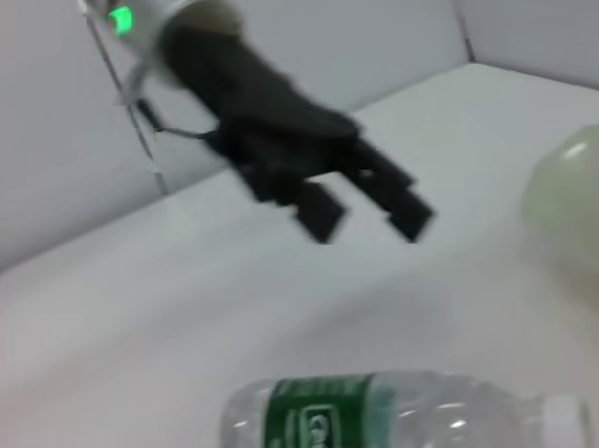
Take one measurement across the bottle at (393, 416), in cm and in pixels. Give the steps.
True size ≈ 18.6 cm
Opposite edges: (223, 416), (588, 416)
Size in pixels = 588 - 223 = 365 px
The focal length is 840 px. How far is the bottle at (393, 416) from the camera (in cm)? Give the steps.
Depth = focal length × true size / size in pixels = 840 × 18.6 / 365 = 42.8 cm
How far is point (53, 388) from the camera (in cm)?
63.0
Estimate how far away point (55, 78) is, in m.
0.878
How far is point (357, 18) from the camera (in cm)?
97.8
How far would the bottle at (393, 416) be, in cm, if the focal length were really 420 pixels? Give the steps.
Depth = focal length × true size / size in pixels = 420 × 18.6 / 365 = 21.4 cm
